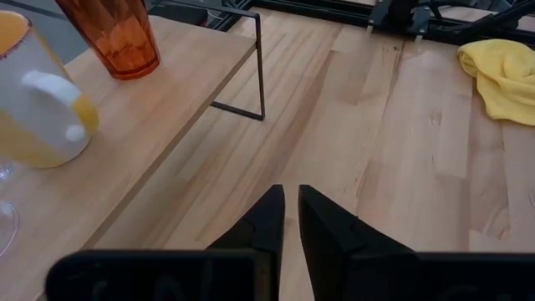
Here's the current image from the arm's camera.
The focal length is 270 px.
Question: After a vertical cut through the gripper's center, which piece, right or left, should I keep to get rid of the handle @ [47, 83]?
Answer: Right.

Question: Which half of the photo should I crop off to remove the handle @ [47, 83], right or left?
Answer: Left.

